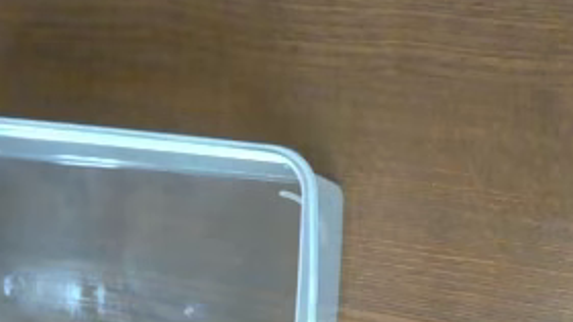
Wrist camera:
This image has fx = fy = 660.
line length the spot at (239, 280) to the spot at (202, 141) (centimetres)	11.4
straight-line distance the spot at (86, 86) to the spot at (17, 19) (centimetres)	6.3
distant one of the spot at (239, 280), the spot at (17, 19)	spot at (17, 19)
closer to viewer the spot at (86, 86) vs the spot at (559, 21)	spot at (559, 21)
farther item, the spot at (202, 141) vs the spot at (465, 11)	spot at (465, 11)
dist the spot at (465, 11) to the spot at (270, 208) (centimetres)	15.8
the spot at (270, 208) depth (centimetres)	39.3
